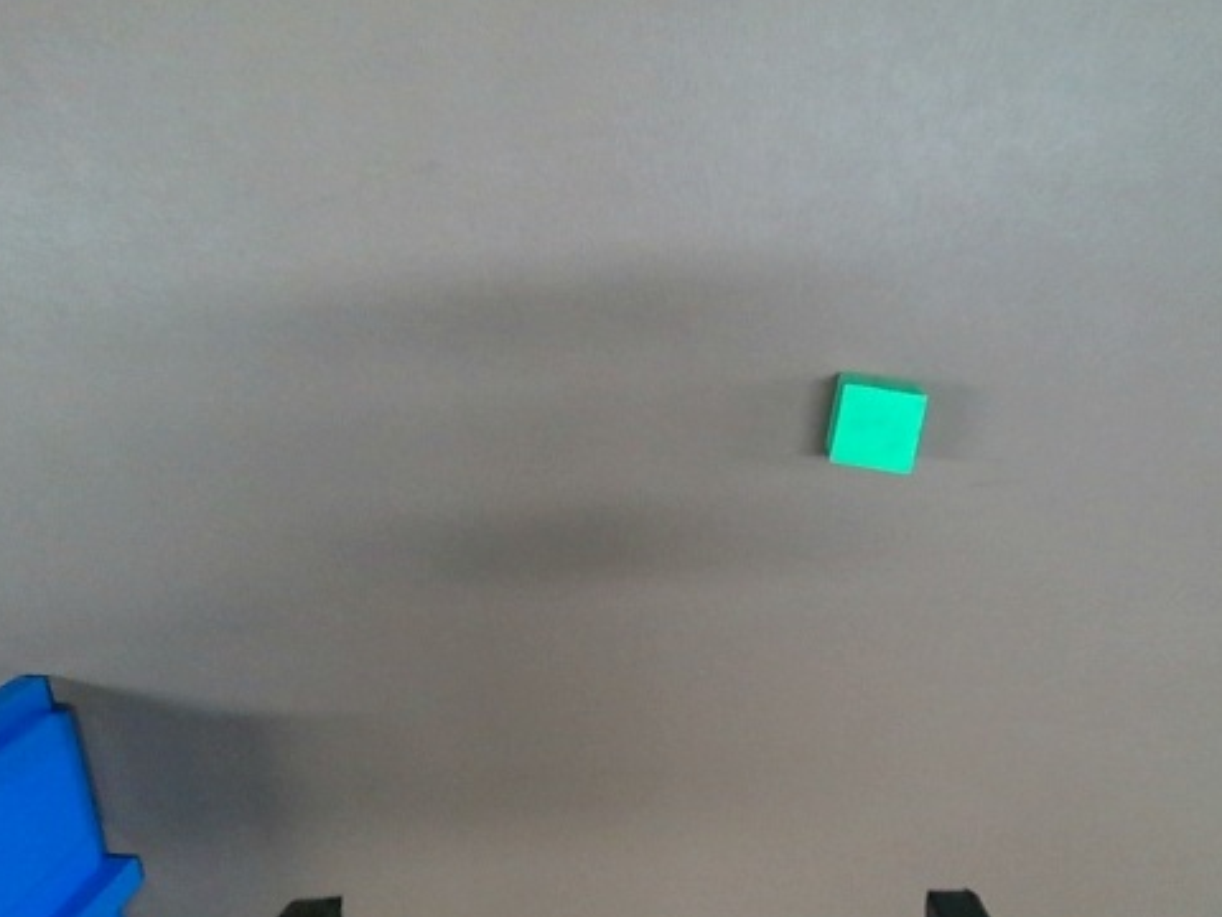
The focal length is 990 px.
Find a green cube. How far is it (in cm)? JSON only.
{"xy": [877, 426], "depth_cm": 42.9}
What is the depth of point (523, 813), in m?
0.54
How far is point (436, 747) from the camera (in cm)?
53.1
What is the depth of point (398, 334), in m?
0.45
